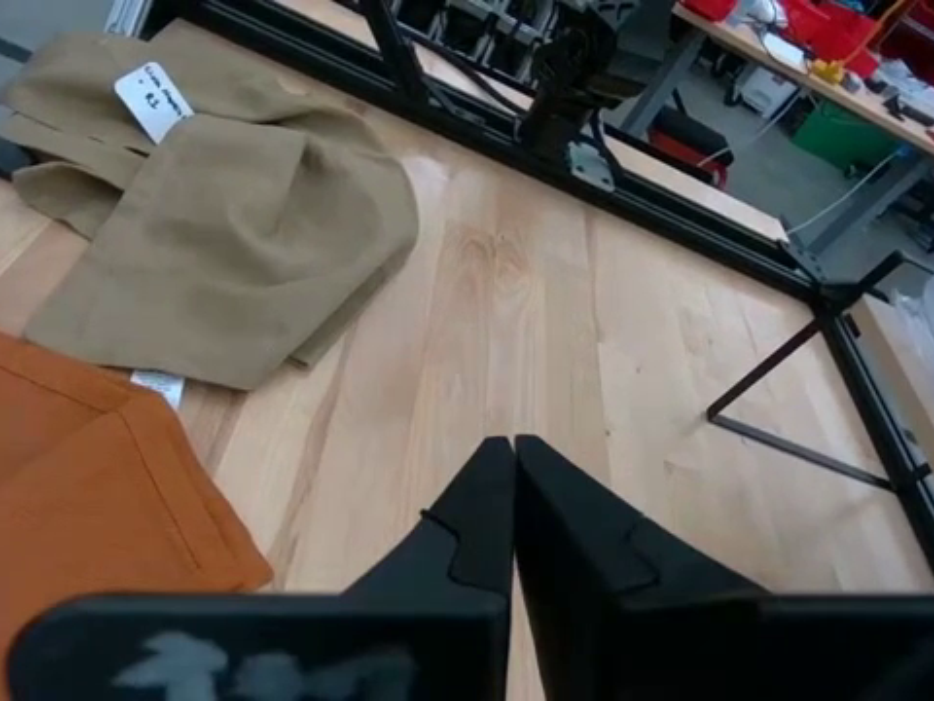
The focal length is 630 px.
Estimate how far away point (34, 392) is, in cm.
29.1
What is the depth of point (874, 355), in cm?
37.6
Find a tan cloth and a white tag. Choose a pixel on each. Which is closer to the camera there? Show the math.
Tan cloth: at (248, 226), depth ~ 38.6 cm
White tag: at (148, 94), depth ~ 42.9 cm
Compare the depths: 38.6 < 42.9
Closer: tan cloth
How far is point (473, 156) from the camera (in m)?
0.617
